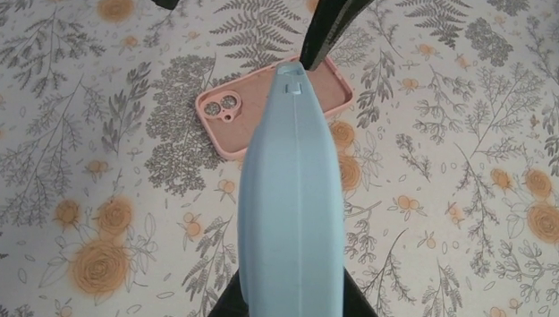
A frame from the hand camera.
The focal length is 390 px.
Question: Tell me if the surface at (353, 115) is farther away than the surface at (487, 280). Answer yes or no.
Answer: yes

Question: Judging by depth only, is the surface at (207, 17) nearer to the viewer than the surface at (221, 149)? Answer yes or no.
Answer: no

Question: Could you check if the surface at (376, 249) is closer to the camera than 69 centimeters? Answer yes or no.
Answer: yes

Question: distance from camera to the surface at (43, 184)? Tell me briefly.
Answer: Around 33.7 centimeters.

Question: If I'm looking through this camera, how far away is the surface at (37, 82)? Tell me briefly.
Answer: Maybe 37.7 centimeters.

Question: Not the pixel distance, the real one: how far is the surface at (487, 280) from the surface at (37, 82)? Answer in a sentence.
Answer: The distance is about 45.9 centimeters.

